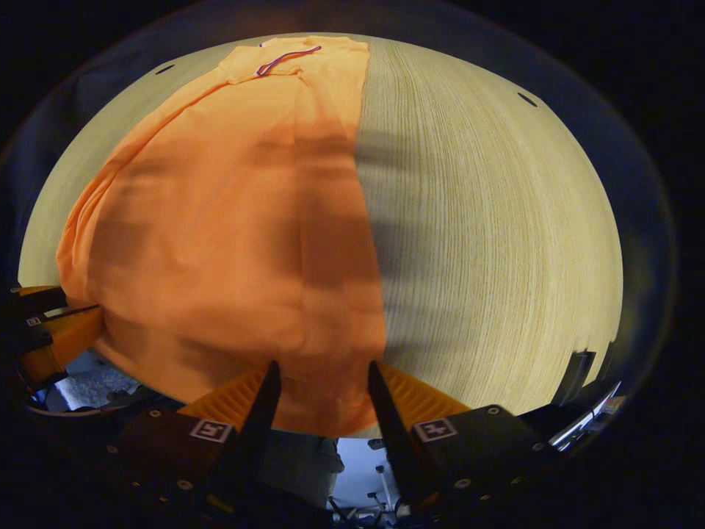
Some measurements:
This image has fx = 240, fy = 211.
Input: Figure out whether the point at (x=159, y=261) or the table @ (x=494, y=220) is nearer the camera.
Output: The point at (x=159, y=261).
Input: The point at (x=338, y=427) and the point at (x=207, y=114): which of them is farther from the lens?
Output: The point at (x=207, y=114).
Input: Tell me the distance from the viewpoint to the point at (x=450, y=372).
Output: Approx. 12.8 centimeters.
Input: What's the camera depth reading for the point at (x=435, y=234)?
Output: Approx. 14.7 centimeters.
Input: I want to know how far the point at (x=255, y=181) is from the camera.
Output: Approx. 13.8 centimeters.
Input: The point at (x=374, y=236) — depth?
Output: Approx. 14.2 centimeters.
